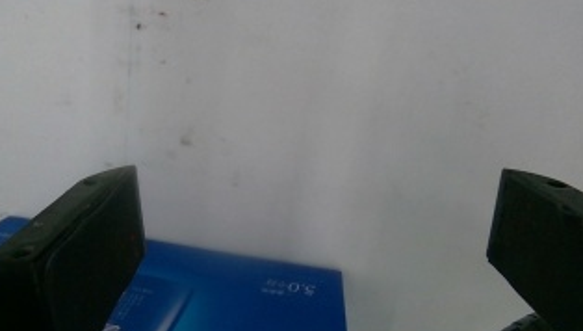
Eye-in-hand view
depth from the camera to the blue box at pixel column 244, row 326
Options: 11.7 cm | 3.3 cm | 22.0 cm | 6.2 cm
22.0 cm
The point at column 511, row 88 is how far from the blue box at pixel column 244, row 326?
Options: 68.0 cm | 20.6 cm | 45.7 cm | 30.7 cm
20.6 cm
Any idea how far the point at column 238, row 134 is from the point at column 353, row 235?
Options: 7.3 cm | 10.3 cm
10.3 cm
